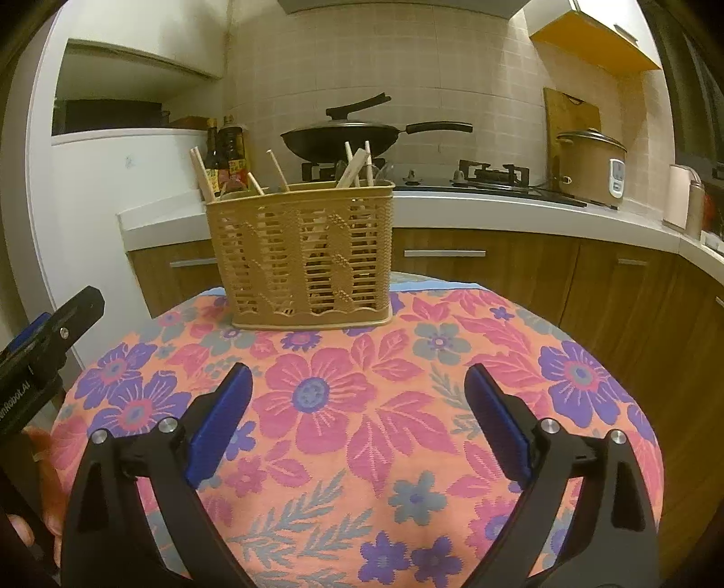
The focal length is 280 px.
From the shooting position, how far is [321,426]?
18.7cm

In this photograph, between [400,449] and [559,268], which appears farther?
[559,268]

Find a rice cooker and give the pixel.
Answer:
[588,167]

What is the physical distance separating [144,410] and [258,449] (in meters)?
0.127

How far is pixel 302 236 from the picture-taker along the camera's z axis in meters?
0.249

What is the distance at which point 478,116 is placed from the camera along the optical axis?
813 mm

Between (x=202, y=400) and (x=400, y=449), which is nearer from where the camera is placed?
(x=202, y=400)

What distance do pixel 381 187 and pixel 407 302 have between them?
6.08 inches

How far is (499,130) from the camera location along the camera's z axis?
82.6 centimetres

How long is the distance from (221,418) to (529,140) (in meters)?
1.218

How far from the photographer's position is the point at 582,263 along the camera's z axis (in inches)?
17.59

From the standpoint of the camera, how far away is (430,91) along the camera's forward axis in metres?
0.788

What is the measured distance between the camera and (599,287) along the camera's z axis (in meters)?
0.468

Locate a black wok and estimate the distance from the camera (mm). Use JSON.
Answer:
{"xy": [343, 135], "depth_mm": 556}

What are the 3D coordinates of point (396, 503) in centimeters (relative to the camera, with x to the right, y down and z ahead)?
(2.1, 12.5, 13.1)

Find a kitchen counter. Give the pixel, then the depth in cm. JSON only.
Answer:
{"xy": [497, 203], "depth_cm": 40.4}

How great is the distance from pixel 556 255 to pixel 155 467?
606 mm

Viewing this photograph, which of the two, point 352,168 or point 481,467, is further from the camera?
point 352,168

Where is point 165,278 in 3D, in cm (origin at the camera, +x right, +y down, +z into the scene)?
(-44.5, -3.6, 52.0)

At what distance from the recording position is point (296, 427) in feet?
0.610
